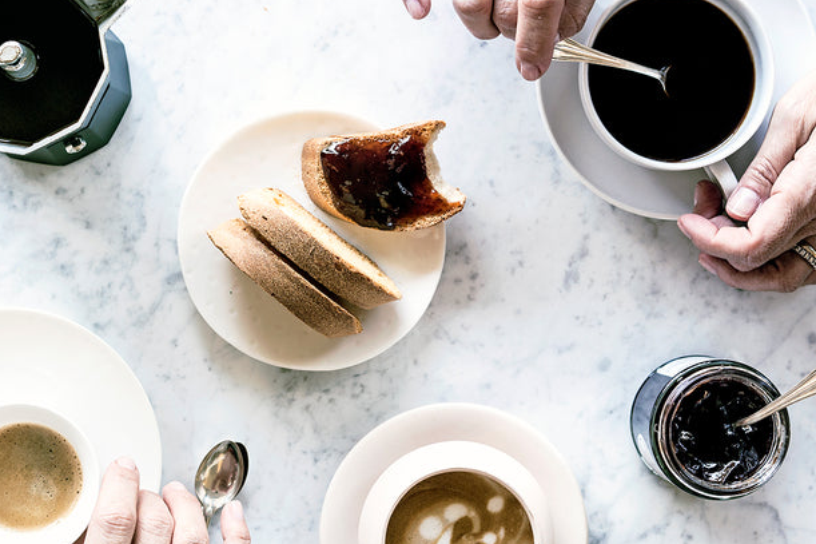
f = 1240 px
Question: Work out how far the jar of dark jam near (708, 428) is from the camera's viewpoint. In cm, please. Answer in JSON.
Answer: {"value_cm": 61.3}

Question: How long is the toasted bread slice near (317, 249), measured along its longest visible side? In cm, please. Answer in JSON.
Answer: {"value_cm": 8.7}

Question: Find the real distance, not the image one, between the toasted bread slice near (317, 249) and the jar of dark jam near (708, 428). In cm, please. Answer in JSON.
Answer: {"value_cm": 21.4}

Question: More than 10 centimeters wide: is that true of the jar of dark jam near (708, 428)? Answer in JSON.
Answer: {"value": false}

Question: Camera-to-toasted bread slice near (317, 249) range? In cm, please. Answer in JSON.
Answer: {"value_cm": 58.7}

